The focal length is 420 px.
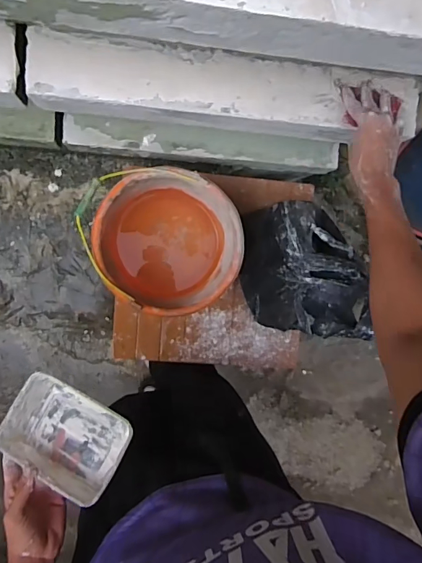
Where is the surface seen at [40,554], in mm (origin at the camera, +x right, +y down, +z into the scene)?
(-207, 331, 509)

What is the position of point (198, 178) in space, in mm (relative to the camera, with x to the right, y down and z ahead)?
(-22, -190, 774)

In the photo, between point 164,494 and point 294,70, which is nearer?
point 164,494

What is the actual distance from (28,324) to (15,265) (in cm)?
19.5

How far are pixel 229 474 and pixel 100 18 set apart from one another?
551mm

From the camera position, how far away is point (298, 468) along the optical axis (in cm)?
148.9

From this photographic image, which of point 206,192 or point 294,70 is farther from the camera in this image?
point 206,192

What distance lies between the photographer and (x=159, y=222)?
3.145ft

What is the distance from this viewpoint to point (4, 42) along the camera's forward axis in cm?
58.0

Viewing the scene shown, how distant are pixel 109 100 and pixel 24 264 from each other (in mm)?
877

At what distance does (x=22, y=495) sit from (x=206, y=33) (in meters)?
0.557

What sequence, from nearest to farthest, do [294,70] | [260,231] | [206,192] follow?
[294,70] → [206,192] → [260,231]

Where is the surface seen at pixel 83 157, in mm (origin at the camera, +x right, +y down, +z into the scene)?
(-407, -395, 1334)

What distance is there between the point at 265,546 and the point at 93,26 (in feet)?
1.612

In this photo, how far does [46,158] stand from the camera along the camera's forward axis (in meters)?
1.313

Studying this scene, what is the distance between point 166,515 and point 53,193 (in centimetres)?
107.5

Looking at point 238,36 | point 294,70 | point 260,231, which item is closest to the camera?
point 238,36

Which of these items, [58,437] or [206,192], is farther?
[206,192]

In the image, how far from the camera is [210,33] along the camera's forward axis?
0.398 meters

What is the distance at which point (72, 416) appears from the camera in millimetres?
583

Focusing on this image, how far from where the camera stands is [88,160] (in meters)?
1.331

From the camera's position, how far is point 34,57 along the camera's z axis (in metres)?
0.588

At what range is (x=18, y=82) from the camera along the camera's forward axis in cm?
59.2
